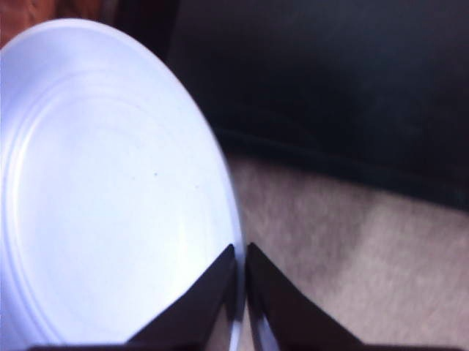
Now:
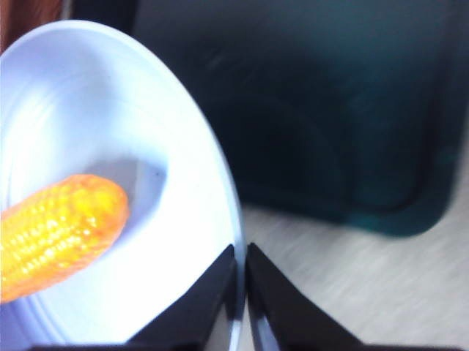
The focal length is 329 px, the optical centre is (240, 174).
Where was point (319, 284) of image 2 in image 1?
[386, 261]
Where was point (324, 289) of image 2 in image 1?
[392, 267]
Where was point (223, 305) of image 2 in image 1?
on the gripper
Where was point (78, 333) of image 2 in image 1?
[128, 286]
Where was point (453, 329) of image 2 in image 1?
out of view
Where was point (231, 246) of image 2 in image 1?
on the gripper
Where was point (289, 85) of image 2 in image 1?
[376, 45]
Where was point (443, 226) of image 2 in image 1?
out of view
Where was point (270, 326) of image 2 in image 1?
on the gripper
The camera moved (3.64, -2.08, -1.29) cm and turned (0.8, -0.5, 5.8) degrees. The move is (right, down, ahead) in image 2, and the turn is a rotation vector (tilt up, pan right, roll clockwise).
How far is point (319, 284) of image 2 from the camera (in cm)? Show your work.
In image 1: (386, 261)
Lens distortion: small
Without the rotation = (386, 261) rotated by (-0.8, 0.5, -5.8) degrees = (398, 251)
Shift in x = 398 - 319 = 79 px
Pixels from centre = 398 - 240 = 158 px
Depth = (focal length * move right - pixels from centre * move ahead) / shift = (329 * 3.64 - 158 * (-1.29)) / 79 = (1197.56 - (-203.82)) / 79 = 1401.38 / 79 = 17.7 cm
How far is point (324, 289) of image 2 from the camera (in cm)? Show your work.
In image 1: (392, 267)
Lens distortion: small
Without the rotation = (392, 267) rotated by (-0.8, 0.5, -5.8) degrees = (405, 256)
Shift in x = 405 - 324 = 81 px
Pixels from centre = 405 - 240 = 165 px
Depth = (focal length * move right - pixels from centre * move ahead) / shift = (329 * 3.64 - 165 * (-1.29)) / 81 = (1197.56 - (-212.85)) / 81 = 1410.41 / 81 = 17.4 cm
